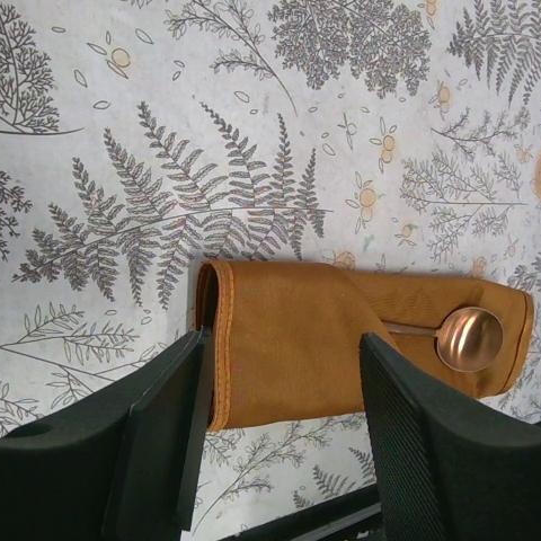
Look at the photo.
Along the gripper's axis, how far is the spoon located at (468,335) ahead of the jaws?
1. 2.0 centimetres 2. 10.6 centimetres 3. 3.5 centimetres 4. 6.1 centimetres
2. 10.6 centimetres
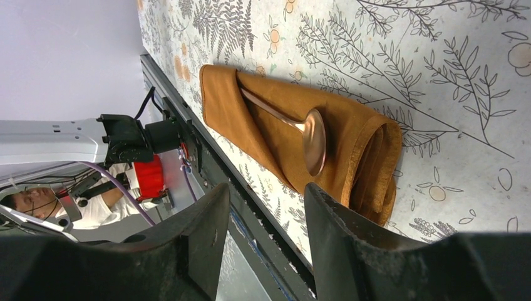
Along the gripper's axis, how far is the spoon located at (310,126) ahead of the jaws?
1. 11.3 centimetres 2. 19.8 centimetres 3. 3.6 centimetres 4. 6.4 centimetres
4. 6.4 centimetres
